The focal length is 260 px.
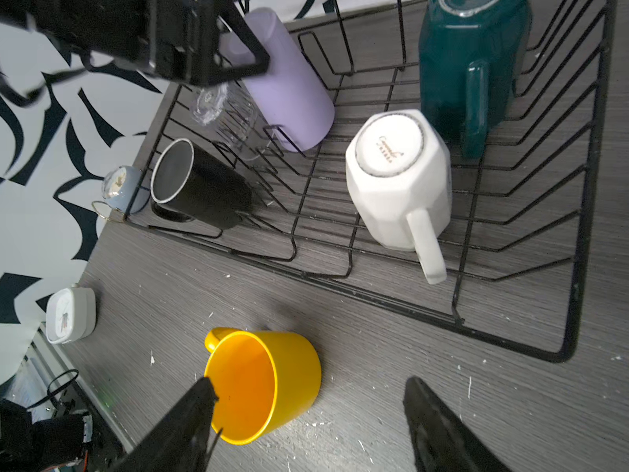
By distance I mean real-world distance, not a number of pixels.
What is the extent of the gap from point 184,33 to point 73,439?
21.17 inches

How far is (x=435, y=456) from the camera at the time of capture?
76mm

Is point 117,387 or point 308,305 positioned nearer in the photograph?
point 308,305

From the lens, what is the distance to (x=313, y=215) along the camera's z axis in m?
0.35

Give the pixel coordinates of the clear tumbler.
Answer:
[227,118]

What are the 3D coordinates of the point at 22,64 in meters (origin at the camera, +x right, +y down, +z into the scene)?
(-0.546, -0.302, 0.487)

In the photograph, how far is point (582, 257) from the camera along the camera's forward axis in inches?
5.42

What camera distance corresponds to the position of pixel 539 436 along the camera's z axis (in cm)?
20.8

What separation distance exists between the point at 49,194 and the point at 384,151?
2.374 feet

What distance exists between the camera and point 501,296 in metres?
0.24

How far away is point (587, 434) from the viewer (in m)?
0.20

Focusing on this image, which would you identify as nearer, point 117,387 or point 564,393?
point 564,393

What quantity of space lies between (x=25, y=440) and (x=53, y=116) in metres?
0.55

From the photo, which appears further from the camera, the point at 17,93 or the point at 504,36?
the point at 17,93

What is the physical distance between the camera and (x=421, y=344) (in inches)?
10.23

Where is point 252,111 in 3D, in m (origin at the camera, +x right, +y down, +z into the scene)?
(-0.084, -0.156, 0.356)

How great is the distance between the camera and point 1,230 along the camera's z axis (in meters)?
0.51

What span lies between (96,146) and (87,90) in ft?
0.36
